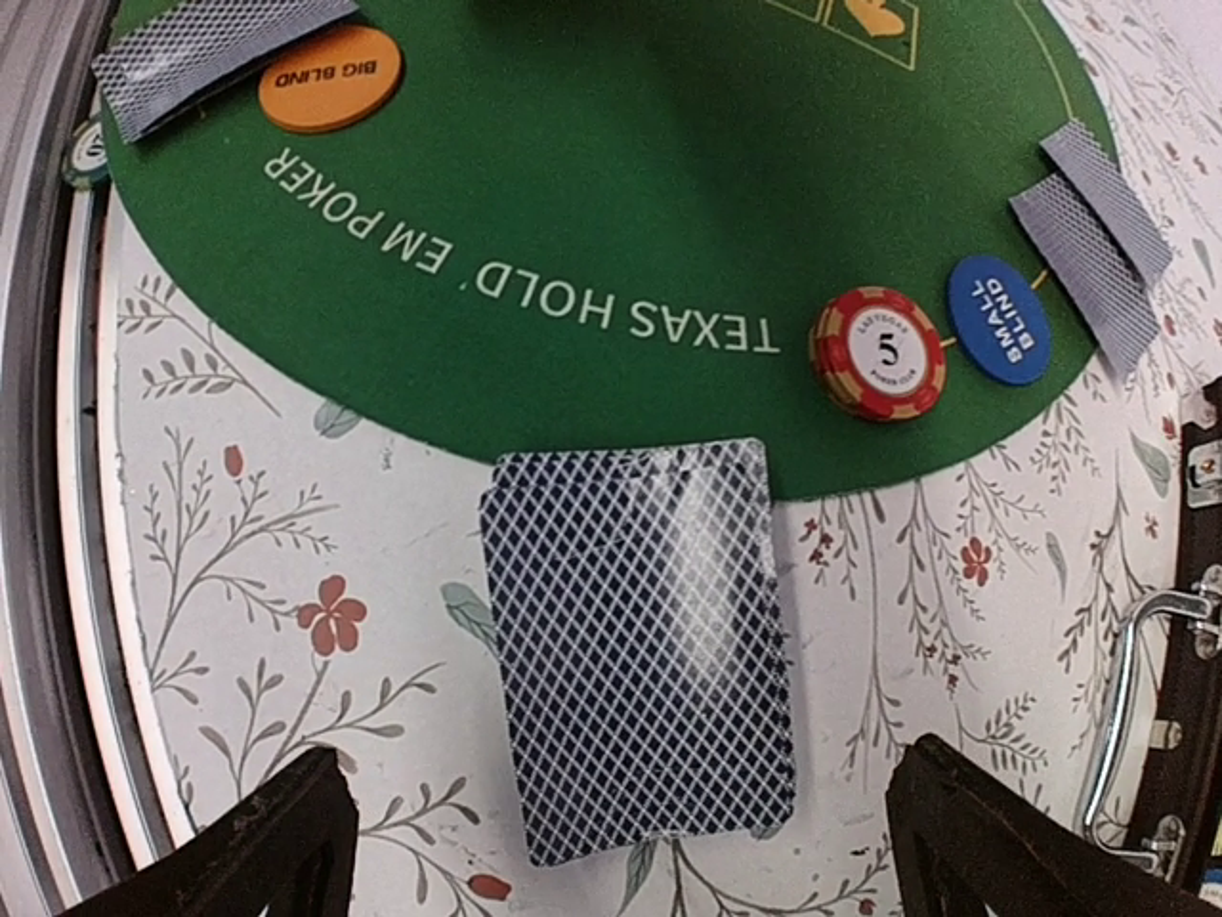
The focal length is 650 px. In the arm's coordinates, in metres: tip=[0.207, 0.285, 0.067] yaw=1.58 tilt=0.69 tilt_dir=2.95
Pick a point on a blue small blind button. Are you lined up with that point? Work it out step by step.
Blue small blind button: pixel (999, 319)
Where the gripper would land, going straight down: (591, 739)
Gap right in the picture ≈ 0.142 m
Gap up in the picture ≈ 0.116 m
Picture right, in the arm's axes = (cos(yaw), sin(yaw)) = (cos(1.58), sin(1.58)) = (-0.009, 1.000)
Picture up, in the arm's axes = (-sin(yaw), cos(yaw)) = (-1.000, -0.009)
Move = gap right × picture right + gap up × picture up = 0.142 × (-0.009, 1.000) + 0.116 × (-1.000, -0.009) = (-0.117, 0.141) m
Target = tip + move = (0.207, 0.285) + (-0.117, 0.141) = (0.090, 0.426) m
Length of the move = √((-0.117)² + 0.141²) = 0.183 m
Lined up (within 0.02 m)? 0.183 ≥ 0.02, so no
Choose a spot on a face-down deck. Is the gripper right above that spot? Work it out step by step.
Face-down deck: pixel (640, 650)
Where the gripper would land, going straight down: (591, 739)
Gap right in the picture ≈ 0.011 m
Gap up in the picture ≈ 0.019 m
Picture right, in the arm's axes = (cos(yaw), sin(yaw)) = (cos(1.58), sin(1.58)) = (-0.009, 1.000)
Picture up, in the arm's axes = (-sin(yaw), cos(yaw)) = (-1.000, -0.009)
Move = gap right × picture right + gap up × picture up = 0.011 × (-0.009, 1.000) + 0.019 × (-1.000, -0.009) = (-0.019, 0.011) m
Target = tip + move = (0.207, 0.285) + (-0.019, 0.011) = (0.188, 0.296) m
Length of the move = √((-0.019)² + 0.011²) = 0.022 m
Lined up (within 0.02 m)? 0.022 ≥ 0.02, so no
